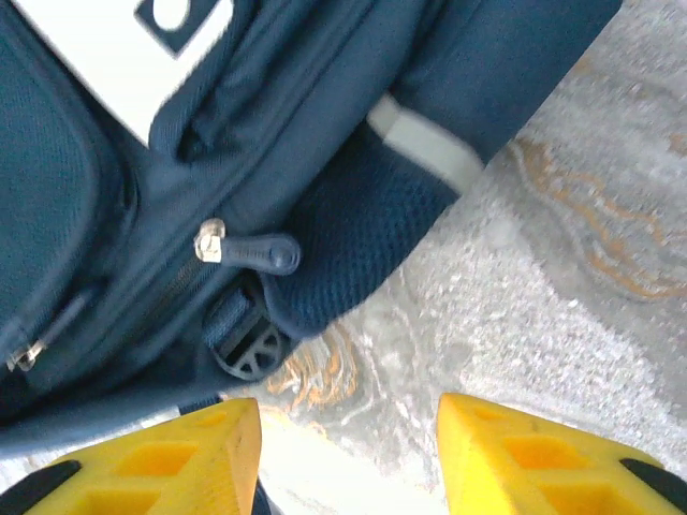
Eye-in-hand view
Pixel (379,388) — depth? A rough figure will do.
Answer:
About 7 in
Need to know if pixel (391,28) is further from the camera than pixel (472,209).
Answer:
No
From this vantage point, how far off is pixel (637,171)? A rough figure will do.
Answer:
About 6 in
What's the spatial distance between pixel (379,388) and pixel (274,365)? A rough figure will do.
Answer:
About 2 in
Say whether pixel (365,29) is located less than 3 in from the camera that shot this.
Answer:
No
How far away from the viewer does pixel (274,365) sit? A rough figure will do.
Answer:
About 6 in
